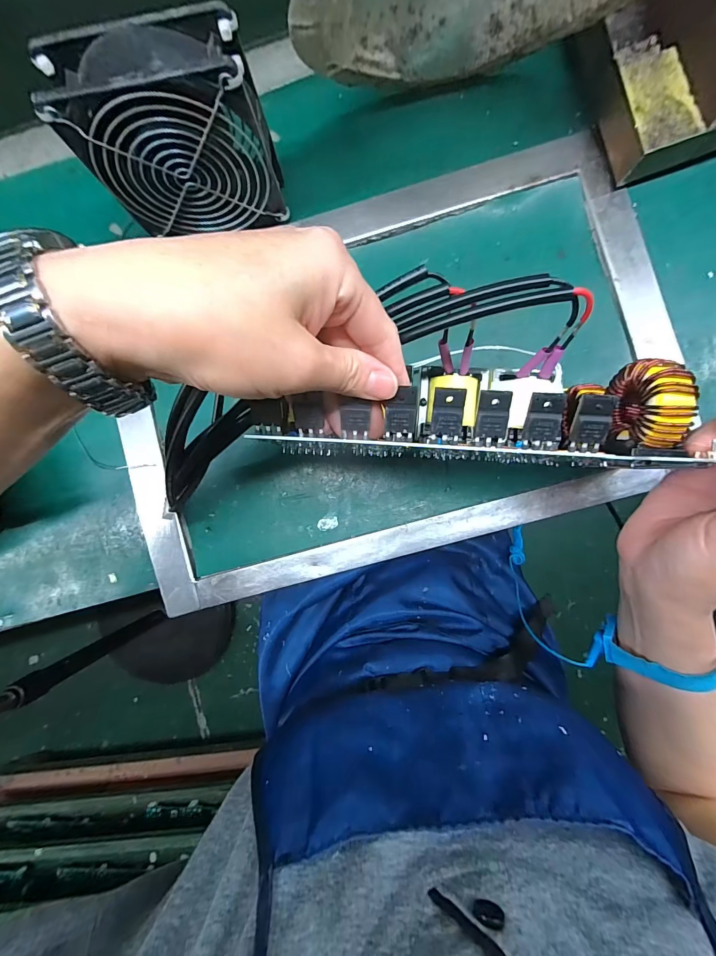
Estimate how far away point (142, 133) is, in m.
0.24
